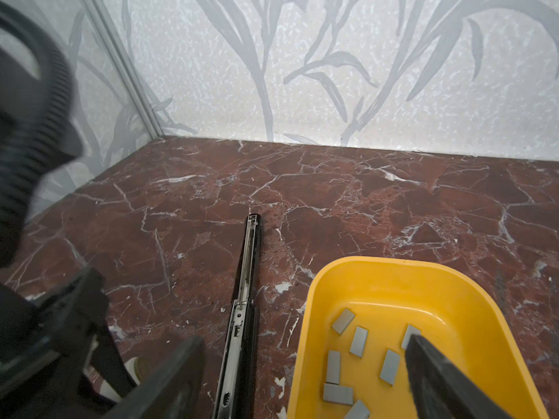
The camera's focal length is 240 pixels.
Q: If I nudge the gripper to the left, will it move toward the yellow tray seen at (394, 279)? True or false?
A: False
Q: The yellow tray seen at (394, 279): which way does the black stapler seen at (246, 276) have to move to get there, right or left?
A: Right
Q: If the camera-carrying gripper advances 300mm, do the fingertips travel past the point even with the yellow tray seen at (394, 279)? True or false?
A: True
Q: Does a 80mm forward stroke of the gripper carry the fingertips past the black stapler seen at (246, 276)? True or false?
A: False
